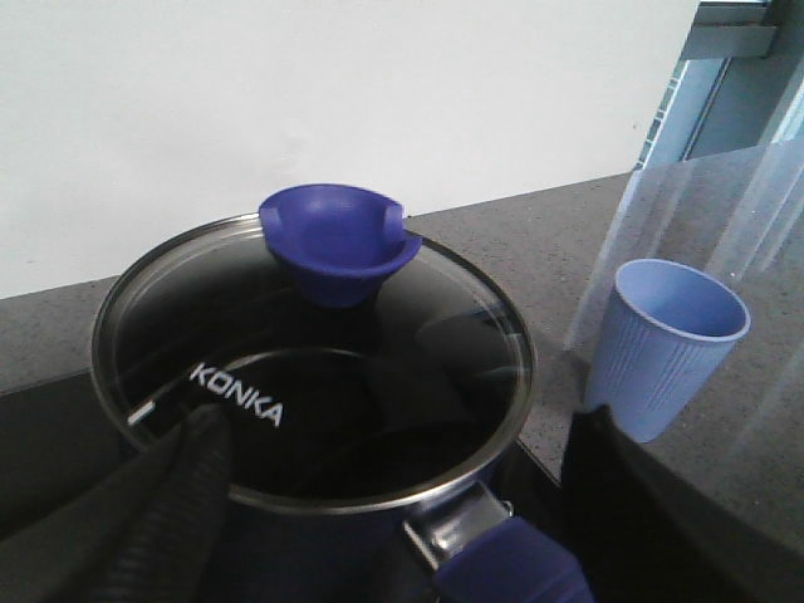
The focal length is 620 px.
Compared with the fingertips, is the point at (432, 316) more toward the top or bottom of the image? top
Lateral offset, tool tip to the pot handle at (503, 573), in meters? 0.030 meters to the right
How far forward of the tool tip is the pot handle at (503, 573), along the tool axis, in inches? approx. 1.6 inches
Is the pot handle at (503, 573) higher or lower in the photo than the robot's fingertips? lower
